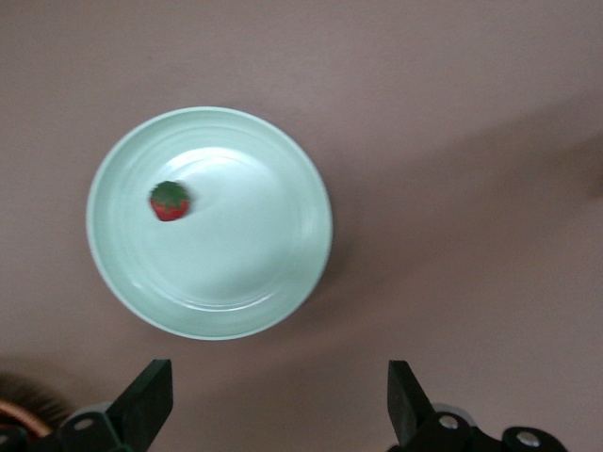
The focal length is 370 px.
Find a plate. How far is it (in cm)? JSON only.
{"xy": [250, 249], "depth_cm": 32.4}
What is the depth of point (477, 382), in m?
0.38
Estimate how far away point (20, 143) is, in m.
0.30
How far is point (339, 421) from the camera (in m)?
0.38
